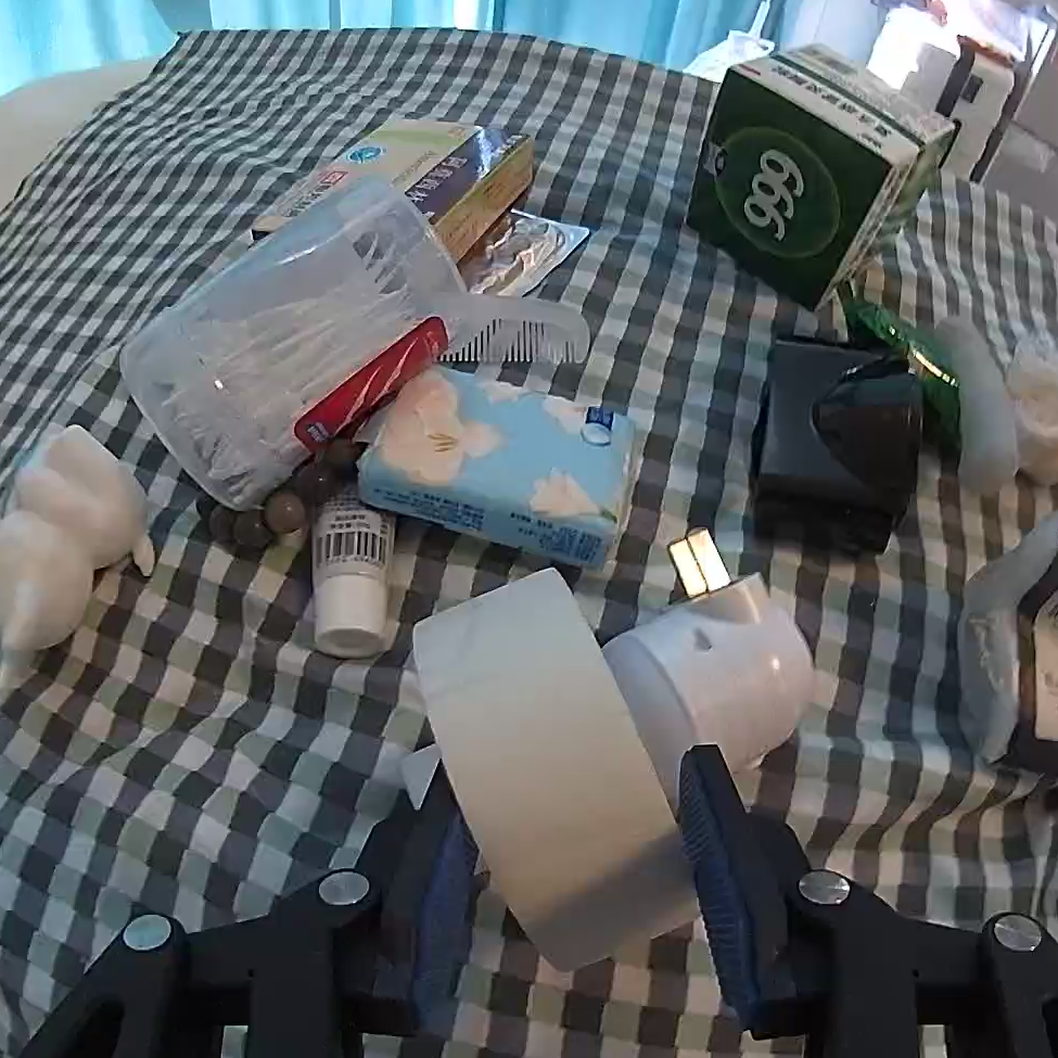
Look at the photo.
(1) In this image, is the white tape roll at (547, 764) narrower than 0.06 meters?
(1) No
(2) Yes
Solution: (2) Yes
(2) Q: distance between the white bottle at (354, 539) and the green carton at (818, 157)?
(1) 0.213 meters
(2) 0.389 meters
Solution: (1) 0.213 meters
